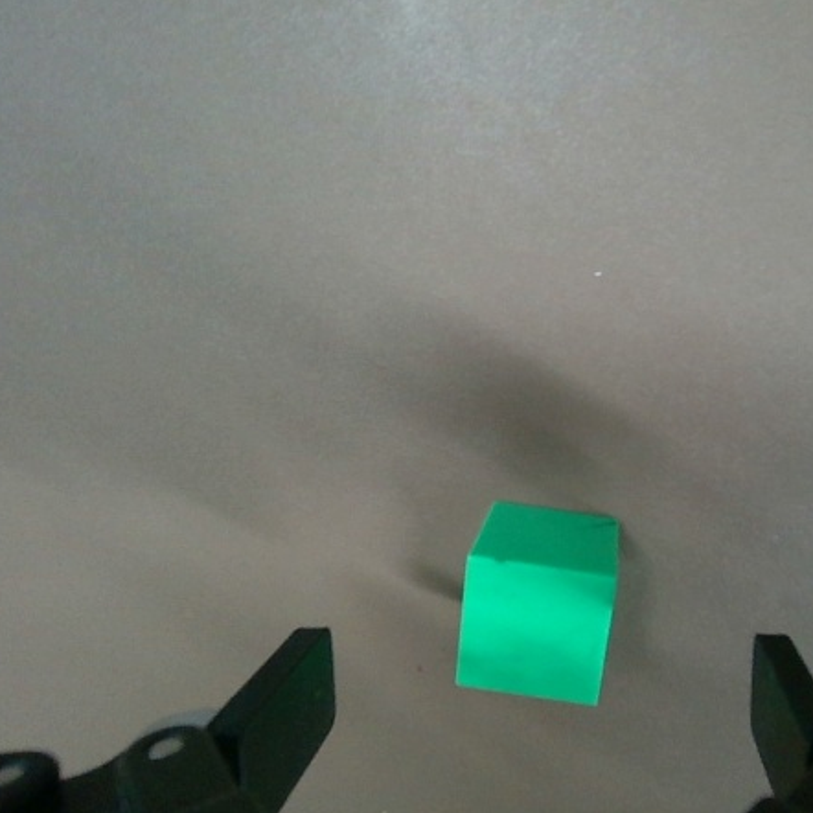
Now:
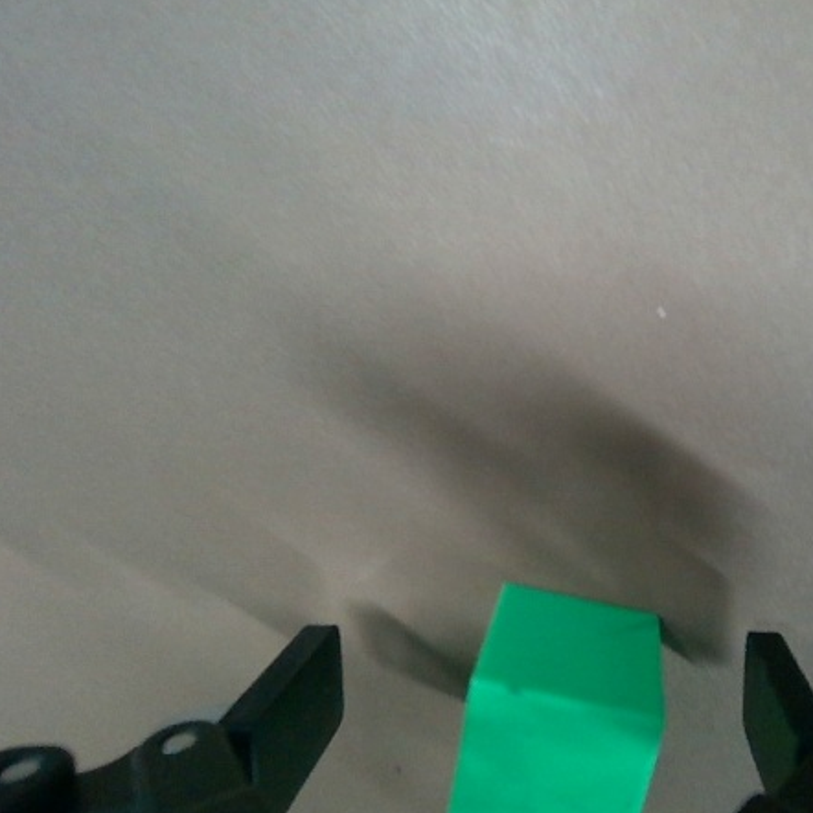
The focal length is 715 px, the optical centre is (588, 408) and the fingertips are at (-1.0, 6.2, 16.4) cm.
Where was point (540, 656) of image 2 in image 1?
[518, 547]
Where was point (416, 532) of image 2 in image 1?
[413, 474]
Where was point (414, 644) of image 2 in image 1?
[420, 564]
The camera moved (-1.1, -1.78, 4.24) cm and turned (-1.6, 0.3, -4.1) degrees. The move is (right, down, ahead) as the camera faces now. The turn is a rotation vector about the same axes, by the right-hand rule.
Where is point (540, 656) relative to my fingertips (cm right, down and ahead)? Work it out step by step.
Same point in image 1: (518, 547)
Lens distortion: small
With the camera's turn undone = (518, 547) rotated by (1.6, -0.3, 4.1) degrees = (506, 521)
Parallax in y = 521 - 656 = -135 px
Pixels from centre = 521 - 408 = 113 px
Depth = (focal length * move down - pixels from centre * move ahead) / parallax = (715 * (-1.78) - 113 * 4.24) / (-135) = (-1272.7 - 479.12) / (-135) = -1751.82 / (-135) = 13.0 cm
Right of the camera = (x - centre x) * depth / focal length = (540 - 588) * 13.0 / 715 = -0.9 cm
Down from the camera = (y - centre y) * depth / focal length = (656 - 408) * 13.0 / 715 = 4.5 cm
From the fingertips = (right, down, depth) - fingertips = (-0.9, 4.5, 13.0) - (-1.0, 6.2, 16.4) = (0.1, -1.7, -3.4) cm
Would closing now pinch that exact spot? no
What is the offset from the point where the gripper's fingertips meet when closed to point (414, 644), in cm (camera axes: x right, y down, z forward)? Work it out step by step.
Same point in image 1: (420, 564)
Lens distortion: small
With the camera's turn undone = (420, 564) rotated by (1.6, -0.3, 4.1) degrees = (407, 531)
Parallax in y = 531 - 644 = -113 px
Pixels from centre = 531 - 408 = 123 px
Depth = (focal length * move down - pixels from centre * move ahead) / parallax = (715 * (-1.78) - 123 * 4.24) / (-113) = (-1272.7 - 521.52) / (-113) = -1794.22 / (-113) = 15.9 cm
Right of the camera = (x - centre x) * depth / focal length = (414 - 588) * 15.9 / 715 = -3.9 cm
Down from the camera = (y - centre y) * depth / focal length = (644 - 408) * 15.9 / 715 = 5.2 cm
From the fingertips = (right, down, depth) - fingertips = (-3.9, 5.2, 15.9) - (-1.0, 6.2, 16.4) = (-2.9, -1.0, -0.5) cm
Would closing now pinch that exact spot? maybe
